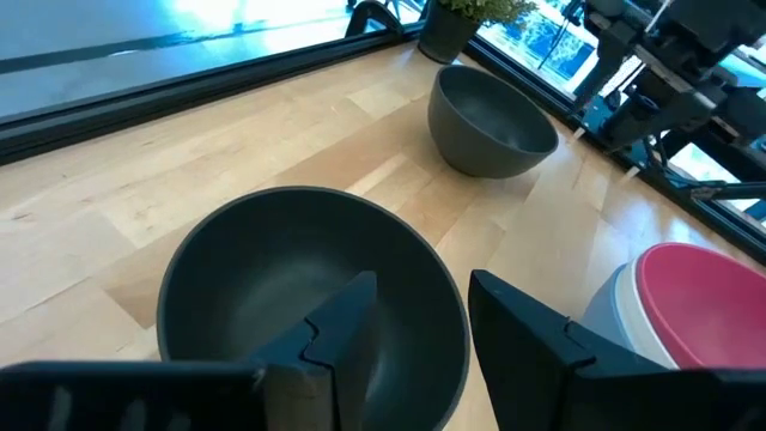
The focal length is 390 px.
Operator: How broad is the black bowl @ (496, 117) (mm)? Tell me briefly.
Robot: 144 millimeters or so.
Operator: What's the range from the camera to the black bowl @ (496, 117) (mm)? Answer in a sentence.
Robot: The black bowl @ (496, 117) sits about 491 millimeters away.
